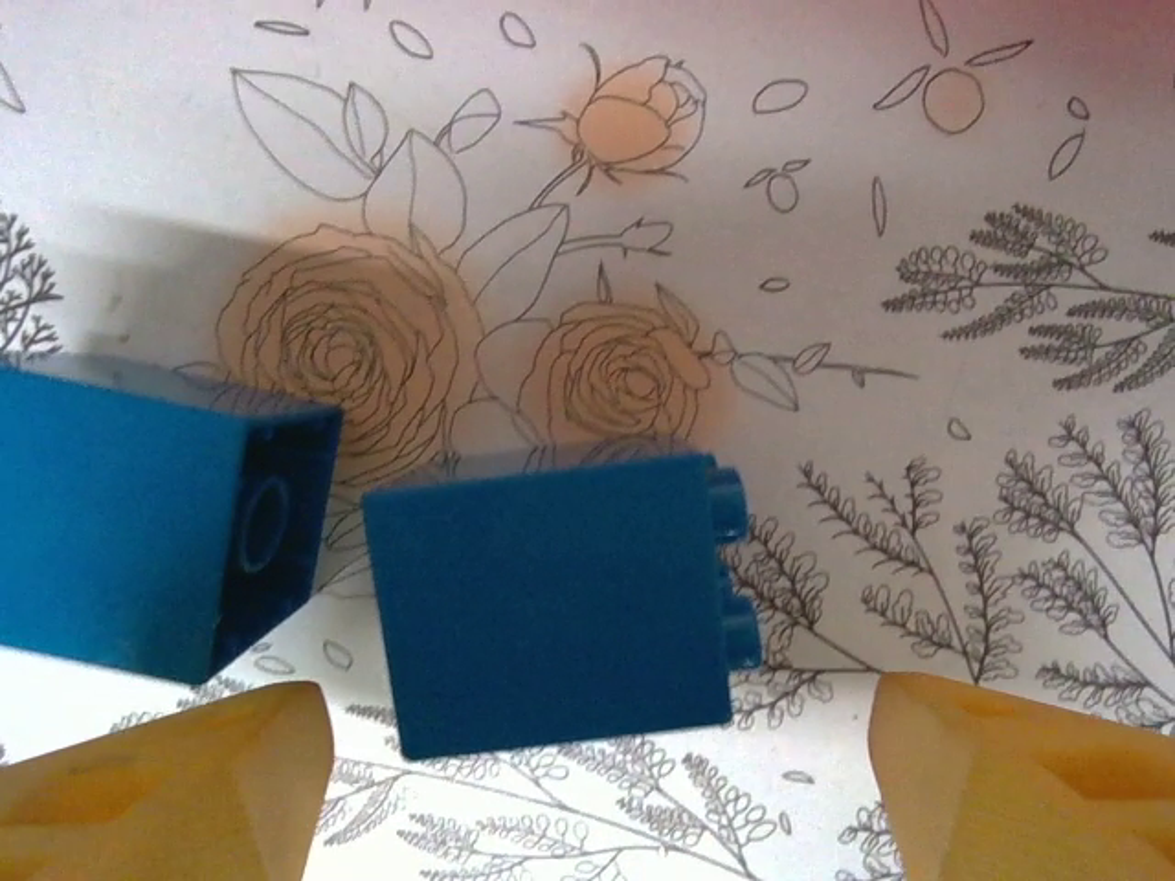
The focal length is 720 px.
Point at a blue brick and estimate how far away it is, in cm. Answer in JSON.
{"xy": [542, 597], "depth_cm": 8.0}
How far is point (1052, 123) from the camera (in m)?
0.105
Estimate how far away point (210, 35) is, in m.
0.105
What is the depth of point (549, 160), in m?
0.106
